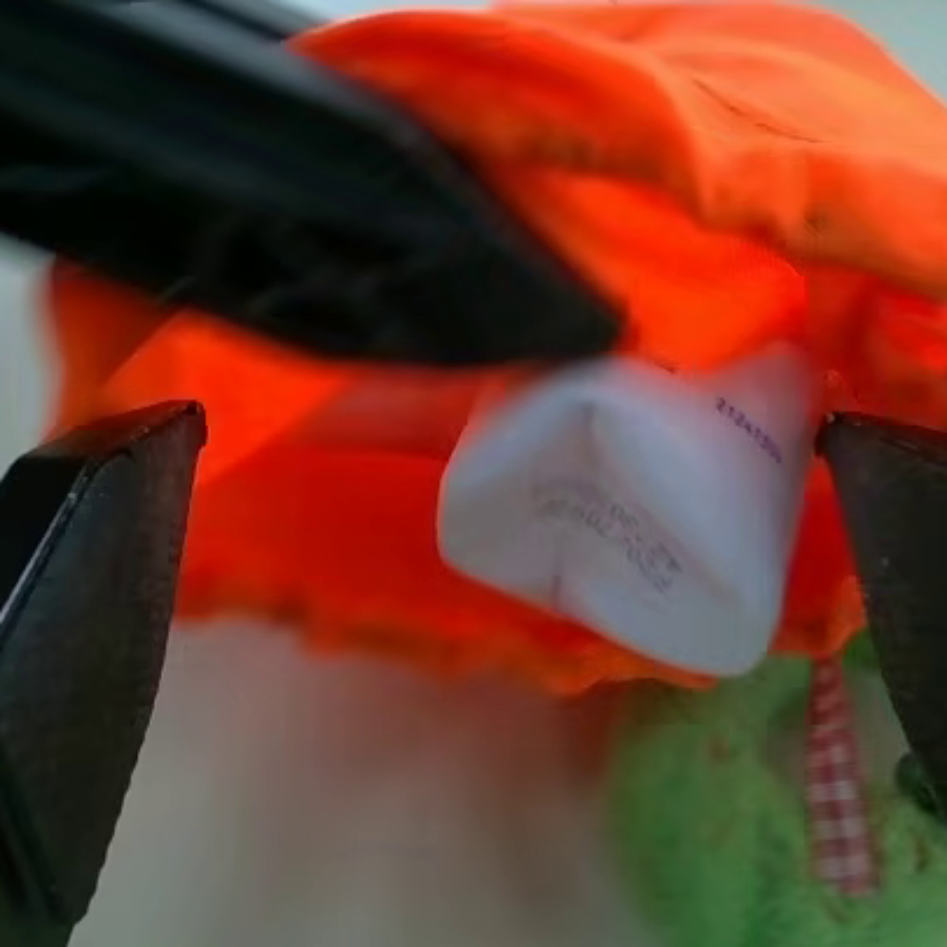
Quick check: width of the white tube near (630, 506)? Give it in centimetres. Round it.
4 centimetres

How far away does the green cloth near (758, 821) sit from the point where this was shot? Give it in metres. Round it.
0.14 metres

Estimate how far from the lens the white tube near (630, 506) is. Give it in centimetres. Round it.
10 centimetres

